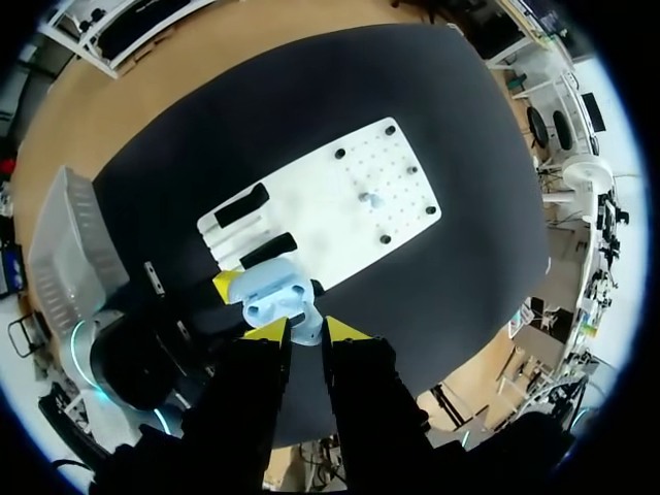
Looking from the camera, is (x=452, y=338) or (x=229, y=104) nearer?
(x=229, y=104)

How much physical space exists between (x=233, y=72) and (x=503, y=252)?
56.2 cm

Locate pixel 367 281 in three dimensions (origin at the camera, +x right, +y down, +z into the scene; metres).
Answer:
(0.068, 0.053, 0.283)

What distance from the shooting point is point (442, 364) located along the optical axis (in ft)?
1.062

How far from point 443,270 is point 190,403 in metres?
0.512

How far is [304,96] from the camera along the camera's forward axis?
0.815 feet

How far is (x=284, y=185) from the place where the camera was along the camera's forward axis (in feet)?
0.836

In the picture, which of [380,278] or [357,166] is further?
[380,278]

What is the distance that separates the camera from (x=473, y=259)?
0.300 m

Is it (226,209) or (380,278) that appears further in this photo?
(380,278)

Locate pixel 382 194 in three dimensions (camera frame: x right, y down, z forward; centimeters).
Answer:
(8.4, -6.0, 26.8)

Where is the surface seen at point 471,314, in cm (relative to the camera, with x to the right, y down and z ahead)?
(29.0, 13.6, 31.5)

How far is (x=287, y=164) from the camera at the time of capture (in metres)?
0.257

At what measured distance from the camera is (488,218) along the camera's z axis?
295 millimetres

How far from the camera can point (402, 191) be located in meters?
0.270

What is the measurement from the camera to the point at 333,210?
263mm

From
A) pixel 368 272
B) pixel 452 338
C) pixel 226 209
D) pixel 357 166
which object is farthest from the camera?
pixel 452 338

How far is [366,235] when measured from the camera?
27.1 centimetres

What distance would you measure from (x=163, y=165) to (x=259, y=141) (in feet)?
0.474

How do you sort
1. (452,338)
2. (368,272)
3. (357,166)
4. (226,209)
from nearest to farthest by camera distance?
(226,209)
(357,166)
(368,272)
(452,338)

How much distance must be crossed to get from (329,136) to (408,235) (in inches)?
6.60

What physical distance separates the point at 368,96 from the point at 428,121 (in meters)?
0.101

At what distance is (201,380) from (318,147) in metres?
0.401
